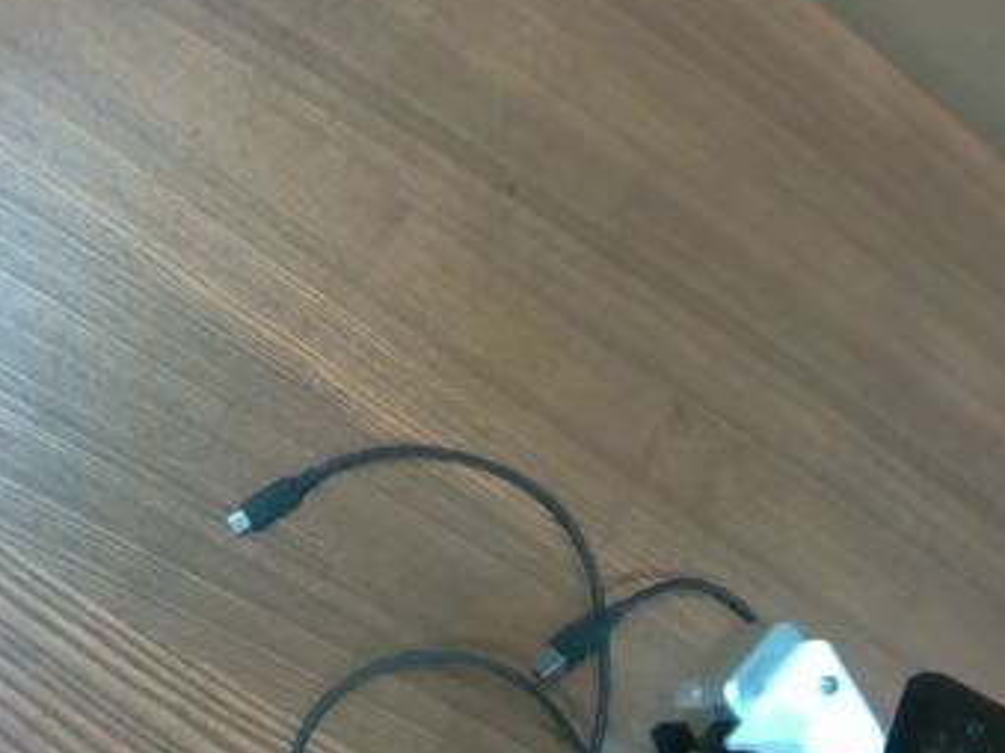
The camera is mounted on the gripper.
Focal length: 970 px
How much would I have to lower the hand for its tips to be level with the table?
Approximately 0.306 m.
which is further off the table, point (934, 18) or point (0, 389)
Point (934, 18).
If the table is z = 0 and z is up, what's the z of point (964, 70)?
Approximately 0.018 m.
